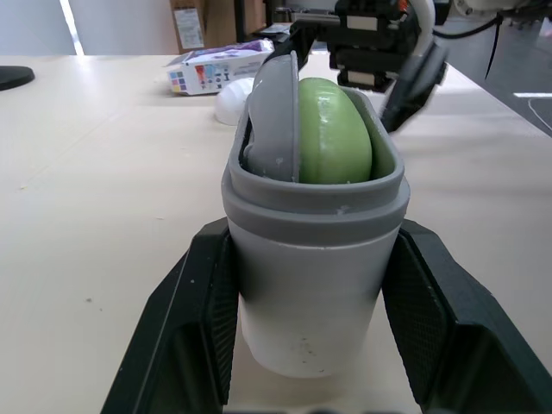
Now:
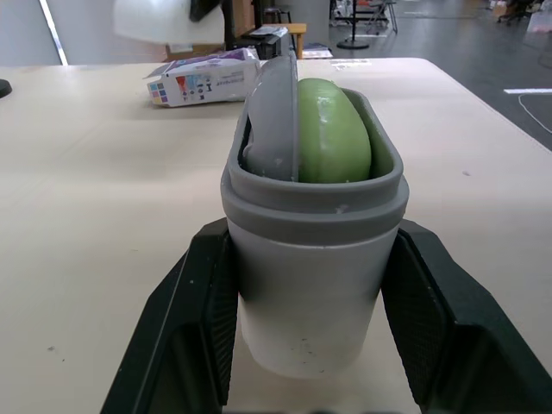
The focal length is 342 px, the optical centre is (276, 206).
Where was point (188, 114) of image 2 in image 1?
[206, 102]
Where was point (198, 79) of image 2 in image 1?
[217, 69]
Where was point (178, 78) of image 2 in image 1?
[197, 67]
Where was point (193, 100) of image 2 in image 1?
[211, 89]
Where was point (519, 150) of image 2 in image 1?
[529, 143]
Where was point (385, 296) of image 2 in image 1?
on the gripper
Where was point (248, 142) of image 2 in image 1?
on the gripper
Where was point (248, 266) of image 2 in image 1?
on the gripper
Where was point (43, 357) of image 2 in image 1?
[81, 310]
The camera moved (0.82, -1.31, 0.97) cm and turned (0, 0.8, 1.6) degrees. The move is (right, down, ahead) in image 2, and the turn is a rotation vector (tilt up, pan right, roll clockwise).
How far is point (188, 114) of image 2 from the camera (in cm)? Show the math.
Match in image 1: (206, 102)
Lens distortion: small
Without the rotation = (206, 102) rotated by (0, -0.8, -1.6) degrees = (198, 104)
Shift in x = 198 − 188 = 10 px
Pixels from centre = 198 − 276 = -78 px
Depth = (focal length × move right − pixels from centre × move ahead) ÷ shift = (342 × 0.82 − (-78) × 0.97) ÷ 10 = (280.44 − (-75.66)) ÷ 10 = 356.1 ÷ 10 = 35.6 cm
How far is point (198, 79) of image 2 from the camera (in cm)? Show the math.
Match in image 1: (217, 69)
Lens distortion: small
Without the rotation = (217, 69) rotated by (0, -0.8, -1.6) degrees = (208, 70)
Shift in x = 208 − 198 = 10 px
Pixels from centre = 208 − 276 = -68 px
Depth = (focal length × move right − pixels from centre × move ahead) ÷ shift = (342 × 0.82 − (-68) × 0.97) ÷ 10 = (280.44 − (-65.96)) ÷ 10 = 346.4 ÷ 10 = 34.6 cm
